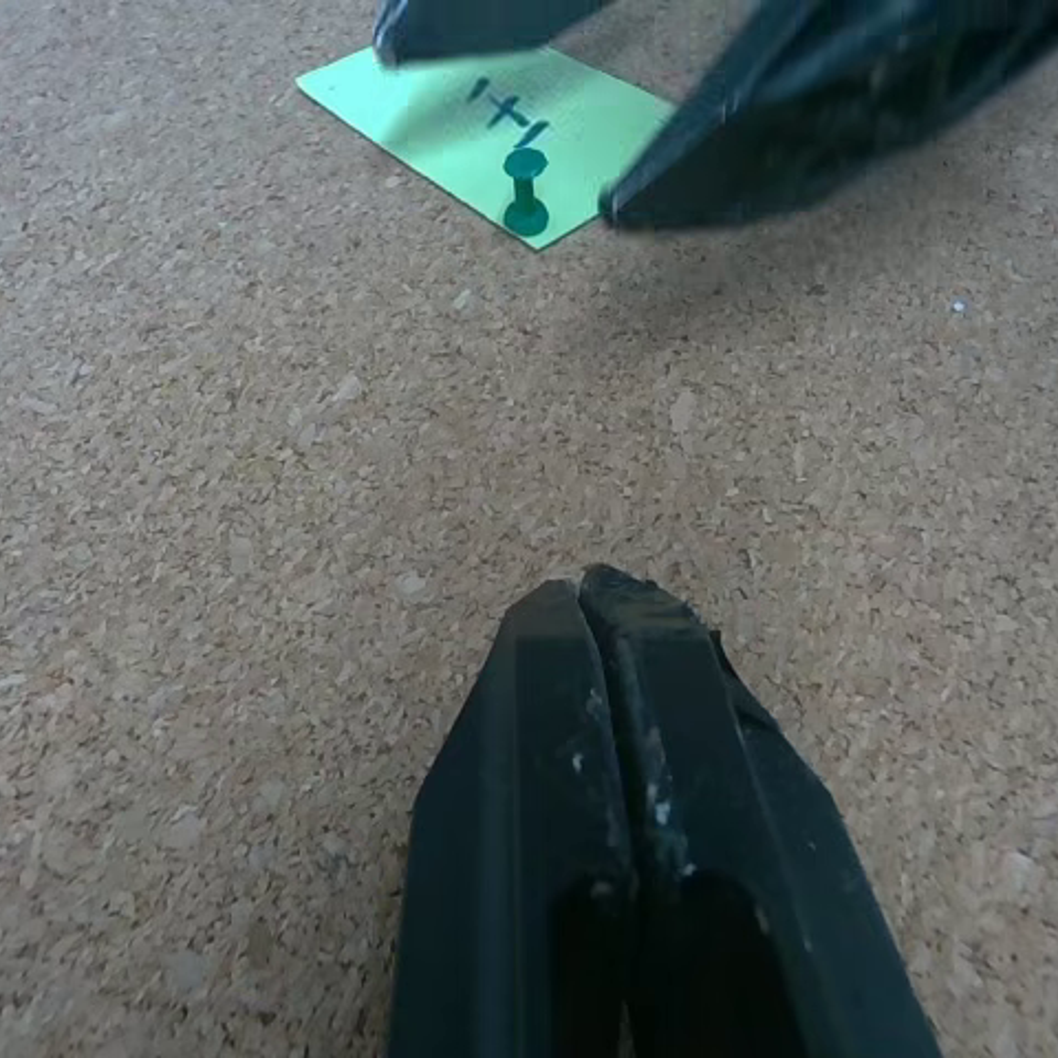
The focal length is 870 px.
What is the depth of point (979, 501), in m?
0.11
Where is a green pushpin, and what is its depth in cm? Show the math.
Position in the image: (525, 219)
Opposite edges: (525, 148), (525, 236)
Size in the image = 236 − 148 = 88 px
Real size ≈ 1.4 cm
Depth = focal length × real size / size in the image = 870 × 1.4 / 88 = 13.8 cm
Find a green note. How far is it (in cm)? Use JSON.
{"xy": [452, 120], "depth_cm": 16.7}
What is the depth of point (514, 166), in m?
0.14
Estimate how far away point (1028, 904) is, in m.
0.09
